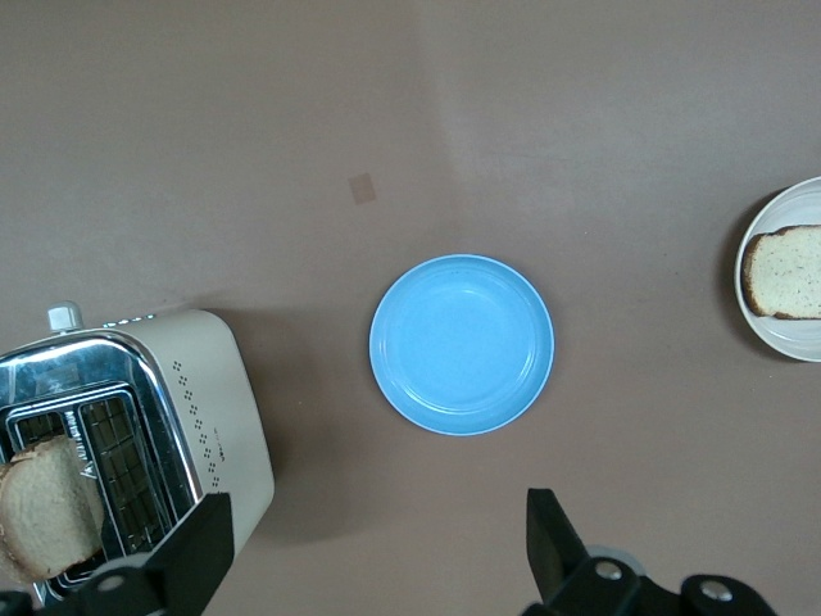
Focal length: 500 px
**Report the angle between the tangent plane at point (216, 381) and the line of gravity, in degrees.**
Approximately 1°

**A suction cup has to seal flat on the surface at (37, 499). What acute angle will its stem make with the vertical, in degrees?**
Approximately 74°

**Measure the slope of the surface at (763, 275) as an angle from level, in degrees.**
Approximately 2°

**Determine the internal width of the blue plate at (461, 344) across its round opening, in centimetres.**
Approximately 18 centimetres

